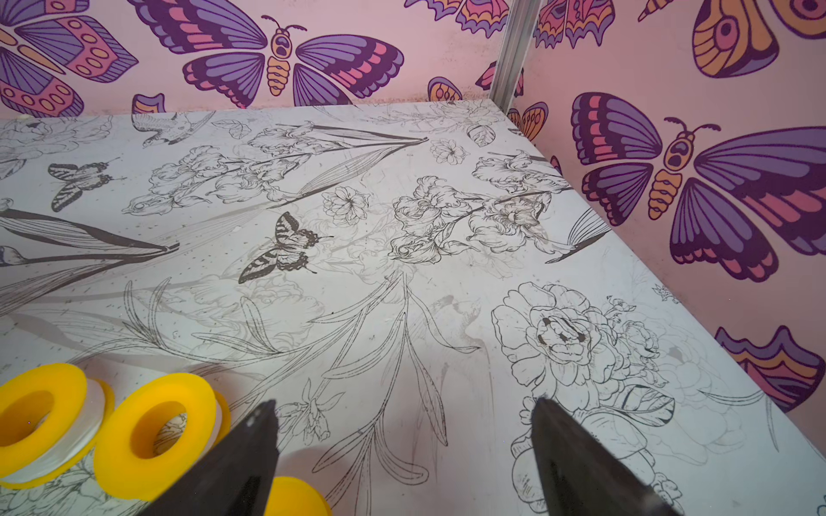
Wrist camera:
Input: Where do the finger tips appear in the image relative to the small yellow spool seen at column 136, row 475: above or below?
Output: above
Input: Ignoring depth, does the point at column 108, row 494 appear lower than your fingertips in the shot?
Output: yes
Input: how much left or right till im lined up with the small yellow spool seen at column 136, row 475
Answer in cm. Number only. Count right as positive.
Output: -14.1
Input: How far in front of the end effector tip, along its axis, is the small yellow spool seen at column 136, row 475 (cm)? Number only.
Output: 2.3
